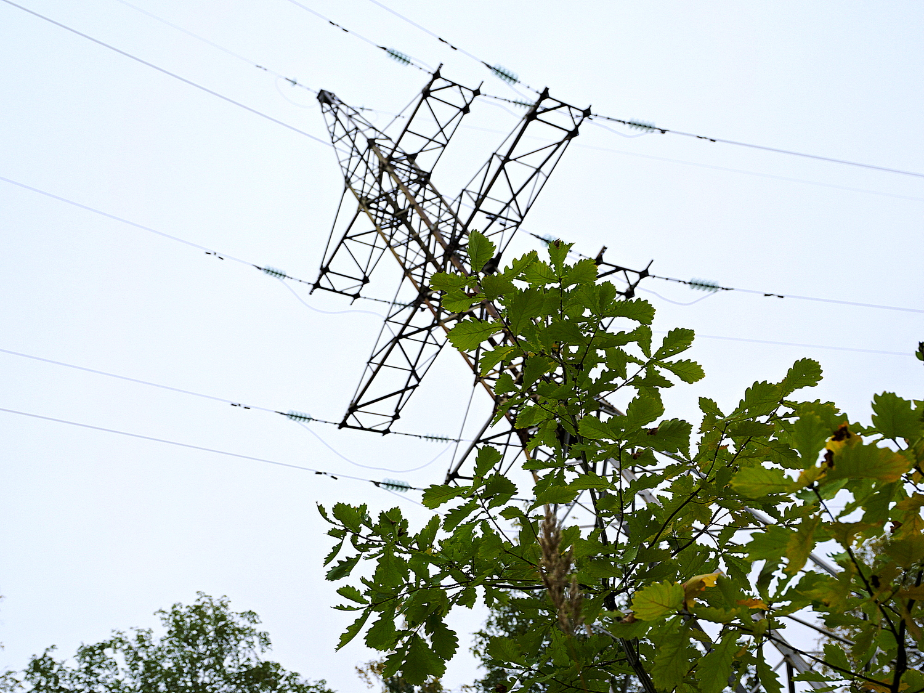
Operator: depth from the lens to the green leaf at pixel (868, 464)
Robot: Somewhere near 107.4 cm.
